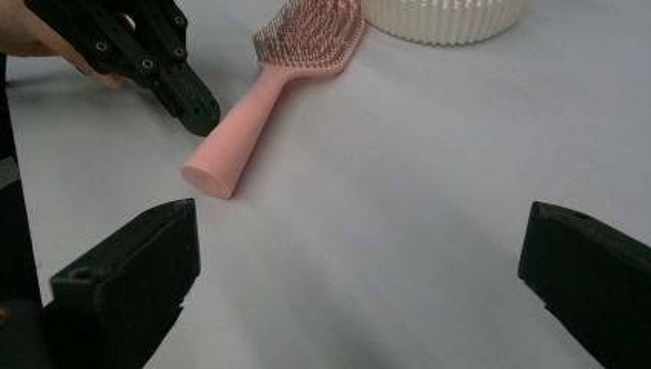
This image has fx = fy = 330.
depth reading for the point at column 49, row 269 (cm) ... 18.1
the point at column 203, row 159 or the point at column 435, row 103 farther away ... point at column 435, row 103
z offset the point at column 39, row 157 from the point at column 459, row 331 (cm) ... 10.1
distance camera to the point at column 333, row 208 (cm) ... 18.5
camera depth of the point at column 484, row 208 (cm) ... 17.4
